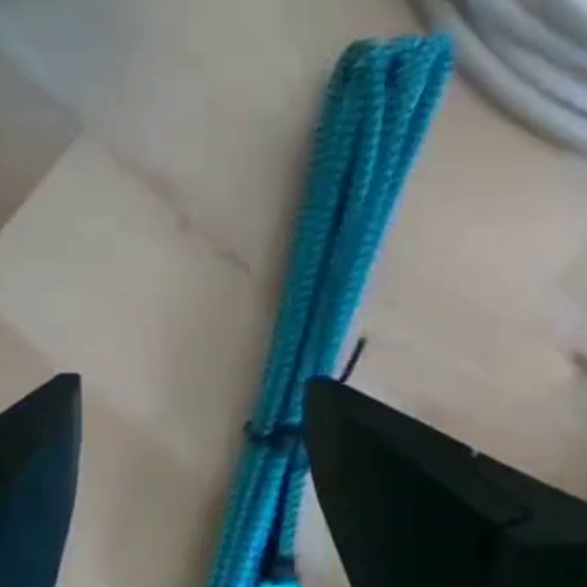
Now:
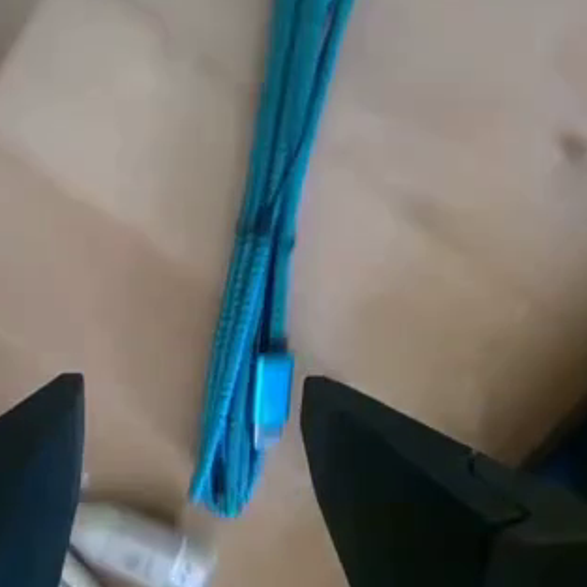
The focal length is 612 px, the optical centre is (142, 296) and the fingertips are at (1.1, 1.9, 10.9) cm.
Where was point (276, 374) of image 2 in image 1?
out of view
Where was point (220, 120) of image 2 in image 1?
[235, 316]
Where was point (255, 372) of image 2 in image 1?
out of view
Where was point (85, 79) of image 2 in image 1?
[90, 254]
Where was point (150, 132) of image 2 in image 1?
[158, 319]
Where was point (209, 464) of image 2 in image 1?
out of view
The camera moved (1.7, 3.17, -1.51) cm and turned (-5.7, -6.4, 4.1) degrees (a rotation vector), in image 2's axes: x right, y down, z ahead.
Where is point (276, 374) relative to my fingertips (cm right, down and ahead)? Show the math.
Same point in image 1: out of view, so can't triangulate
Depth by eye ≈ 15.6 cm
Right of the camera = (x - centre x) × depth / focal length = (276 - 142) × 15.6 / 612 = 3.4 cm
Down from the camera = (y - centre y) × depth / focal length = (374 - 296) × 15.6 / 612 = 2.0 cm
Offset = (right, down, depth) - fingertips = (3.4, 2.0, 15.6) - (1.1, 1.9, 10.9) = (2.3, 0.1, 4.7) cm
Would the fingertips close on that exact spot? no
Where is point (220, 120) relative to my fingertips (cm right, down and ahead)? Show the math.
Same point in image 1: (235, 316)
Lens distortion: small
Without the rotation = (235, 316) rotated by (5.7, 6.4, -4.1) degrees = (306, 245)
Shift in y = 245 - 120 = 125 px
Pixels from centre = 245 - 296 = -51 px
Depth = (focal length × move down - pixels from centre × move ahead) / shift = (612 × 3.17 - (-51) × (-1.51)) / 125 = (1940.04 - 77.01) / 125 = 1863.03 / 125 = 14.9 cm
Right of the camera = (x - centre x) × depth / focal length = (220 - 142) × 14.9 / 612 = 1.9 cm
Down from the camera = (y - centre y) × depth / focal length = (120 - 296) × 14.9 / 612 = -4.3 cm
Offset = (right, down, depth) - fingertips = (1.9, -4.3, 14.9) - (1.1, 1.9, 10.9) = (0.8, -6.2, 4.0) cm
Would the fingertips close on that exact spot? no
